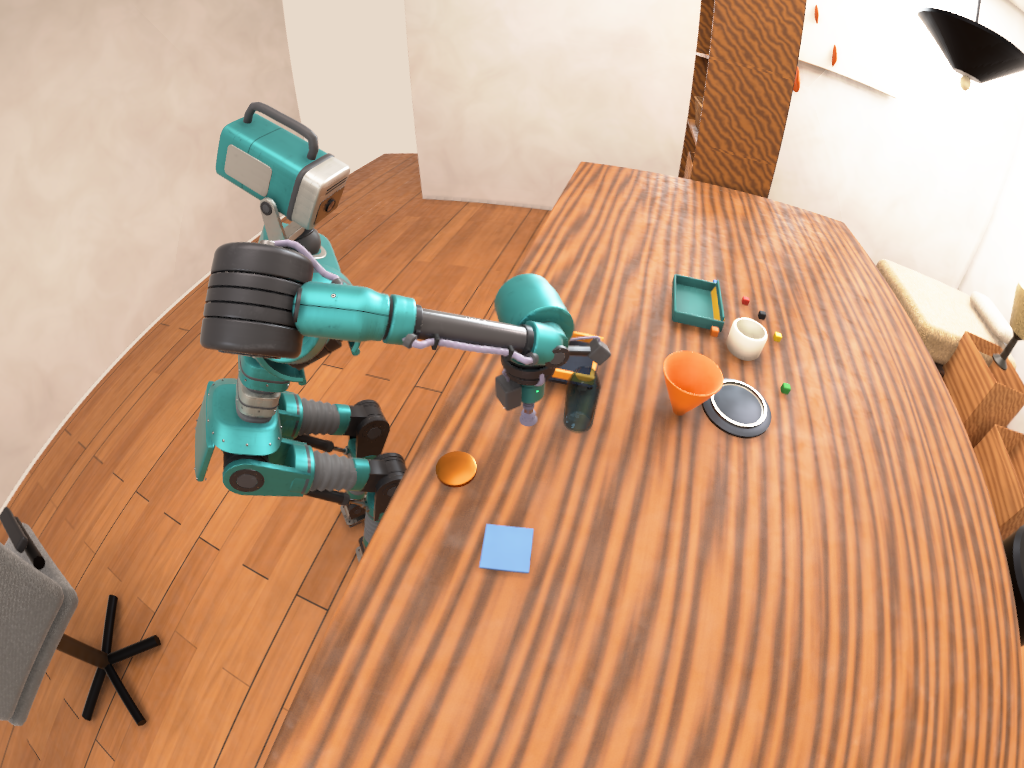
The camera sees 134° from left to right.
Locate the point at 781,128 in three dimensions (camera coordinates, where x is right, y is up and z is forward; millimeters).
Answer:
(1153, 1093, 1404)

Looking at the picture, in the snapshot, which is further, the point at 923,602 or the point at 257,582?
the point at 257,582

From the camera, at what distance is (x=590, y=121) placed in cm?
258.3

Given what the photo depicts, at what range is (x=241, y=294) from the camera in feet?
0.922

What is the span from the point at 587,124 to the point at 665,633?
2995 mm

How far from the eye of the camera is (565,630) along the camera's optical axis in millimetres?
511

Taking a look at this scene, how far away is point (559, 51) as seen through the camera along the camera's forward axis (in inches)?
89.79

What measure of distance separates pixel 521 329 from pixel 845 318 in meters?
1.127

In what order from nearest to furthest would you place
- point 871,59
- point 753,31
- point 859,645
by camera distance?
point 859,645 → point 753,31 → point 871,59

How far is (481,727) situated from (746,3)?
7.368ft

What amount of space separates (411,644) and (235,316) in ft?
1.490

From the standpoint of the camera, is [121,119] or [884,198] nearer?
[121,119]

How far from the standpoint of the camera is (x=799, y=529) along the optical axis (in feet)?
1.930

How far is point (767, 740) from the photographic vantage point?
36.9cm

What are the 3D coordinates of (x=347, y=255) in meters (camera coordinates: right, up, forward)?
(-1.114, 0.870, 2.742)

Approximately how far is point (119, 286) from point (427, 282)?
2.115m

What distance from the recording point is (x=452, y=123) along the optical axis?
2850 millimetres

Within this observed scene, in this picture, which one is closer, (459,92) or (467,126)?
(459,92)

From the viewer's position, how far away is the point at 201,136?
2.256m

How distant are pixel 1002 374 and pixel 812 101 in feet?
6.732

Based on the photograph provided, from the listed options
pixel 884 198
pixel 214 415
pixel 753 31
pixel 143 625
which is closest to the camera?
pixel 214 415

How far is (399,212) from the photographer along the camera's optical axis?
3.211 meters

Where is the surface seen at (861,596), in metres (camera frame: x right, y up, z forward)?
(0.563, -0.342, 0.488)
